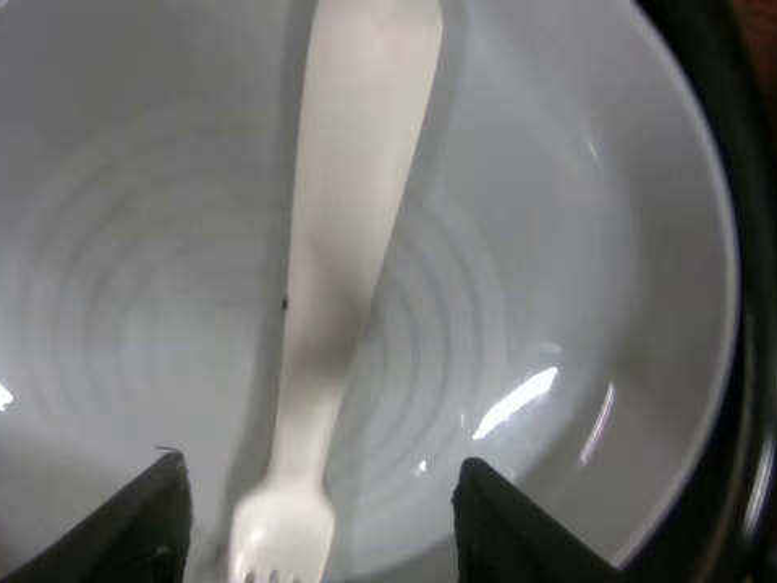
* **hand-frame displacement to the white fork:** 1 cm right, 7 cm up, 3 cm forward
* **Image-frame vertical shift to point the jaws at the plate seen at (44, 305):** Up
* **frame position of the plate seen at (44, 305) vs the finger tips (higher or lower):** Higher
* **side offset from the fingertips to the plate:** 6 cm left
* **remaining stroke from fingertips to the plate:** 3 cm
